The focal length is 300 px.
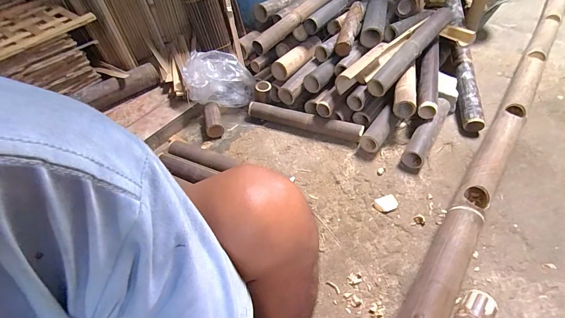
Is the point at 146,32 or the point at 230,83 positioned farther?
the point at 146,32

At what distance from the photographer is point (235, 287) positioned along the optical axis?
10.28 inches

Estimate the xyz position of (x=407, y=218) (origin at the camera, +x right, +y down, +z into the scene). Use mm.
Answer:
(332, 157, 788)

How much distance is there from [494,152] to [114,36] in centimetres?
132.6

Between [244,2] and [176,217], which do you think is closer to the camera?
[176,217]

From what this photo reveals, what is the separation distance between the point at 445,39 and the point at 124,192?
1.32 meters

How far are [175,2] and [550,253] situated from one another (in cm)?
141.2

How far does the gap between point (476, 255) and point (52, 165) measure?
851 mm

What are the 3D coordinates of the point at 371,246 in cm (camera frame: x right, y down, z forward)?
(22.3, 21.9, 74.1)

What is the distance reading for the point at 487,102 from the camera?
42.65 inches

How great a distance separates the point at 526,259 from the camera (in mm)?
702

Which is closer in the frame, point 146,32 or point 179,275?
point 179,275

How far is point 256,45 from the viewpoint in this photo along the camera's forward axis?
3.160 feet

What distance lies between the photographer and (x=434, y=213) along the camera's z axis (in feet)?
2.60

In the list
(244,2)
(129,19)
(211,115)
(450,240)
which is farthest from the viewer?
(244,2)

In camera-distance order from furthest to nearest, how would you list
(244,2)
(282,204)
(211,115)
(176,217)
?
1. (244,2)
2. (211,115)
3. (282,204)
4. (176,217)

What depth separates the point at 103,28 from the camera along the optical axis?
1.09 m

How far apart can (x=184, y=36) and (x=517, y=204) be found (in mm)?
1300

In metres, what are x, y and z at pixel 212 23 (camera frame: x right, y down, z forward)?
(-0.281, -0.540, 1.185)

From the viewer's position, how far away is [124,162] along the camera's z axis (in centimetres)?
15.1

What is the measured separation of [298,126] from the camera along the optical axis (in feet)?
3.29

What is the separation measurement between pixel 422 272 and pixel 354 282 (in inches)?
5.98

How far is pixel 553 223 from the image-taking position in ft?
2.48
